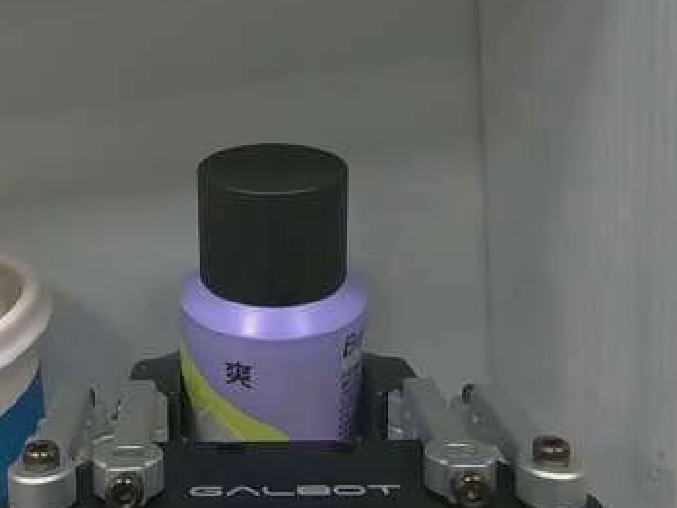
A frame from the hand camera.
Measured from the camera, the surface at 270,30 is 8.7 in away.
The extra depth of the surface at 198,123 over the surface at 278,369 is 2.1 in.
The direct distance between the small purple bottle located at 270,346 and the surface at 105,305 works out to 3.6 in.
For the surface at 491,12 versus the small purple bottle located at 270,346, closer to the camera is the small purple bottle located at 270,346.
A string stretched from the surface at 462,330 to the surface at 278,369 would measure 4.4 in.
